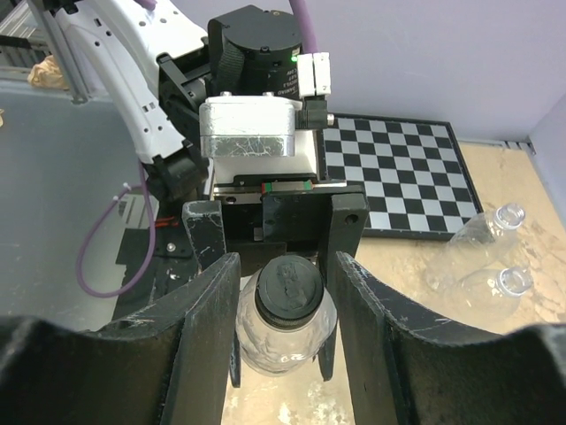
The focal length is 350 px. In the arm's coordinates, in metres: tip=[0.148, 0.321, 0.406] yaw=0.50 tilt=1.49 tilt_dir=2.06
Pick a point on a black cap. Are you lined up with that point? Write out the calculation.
Black cap: at (289, 289)
Where the gripper would land if lowered vertically: (285, 263)
Error right in the image ~ 0.002 m
Error up in the image ~ -0.011 m
Image right, in the arm's axes = (cos(yaw), sin(yaw)) = (cos(0.50), sin(0.50)) = (0.878, 0.479)
Image up, in the arm's axes = (-sin(yaw), cos(yaw)) = (-0.479, 0.878)
Move = error right * image right + error up * image up = 0.002 * (0.878, 0.479) + (-0.011) * (-0.479, 0.878) = (0.007, -0.009) m
New position = tip + move = (0.148, 0.321) + (0.007, -0.009) = (0.155, 0.312) m
Distance to move = sqrt(0.007**2 + (-0.009)**2) = 0.011 m
Lined up (within 0.02 m)? 0.011 < 0.02, so yes
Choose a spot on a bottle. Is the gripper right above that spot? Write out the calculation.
Bottle: at (488, 236)
Where the gripper would land if lowered vertically: (285, 263)
Error right in the image ~ 0.287 m
Error up in the image ~ 0.168 m
Image right, in the arm's axes = (cos(yaw), sin(yaw)) = (cos(0.50), sin(0.50)) = (0.878, 0.479)
Image up, in the arm's axes = (-sin(yaw), cos(yaw)) = (-0.479, 0.878)
Move = error right * image right + error up * image up = 0.287 * (0.878, 0.479) + 0.168 * (-0.479, 0.878) = (0.172, 0.285) m
New position = tip + move = (0.148, 0.321) + (0.172, 0.285) = (0.320, 0.606) m
Distance to move = sqrt(0.172**2 + 0.285**2) = 0.333 m
Lined up (within 0.02 m)? 0.333 >= 0.02, so no
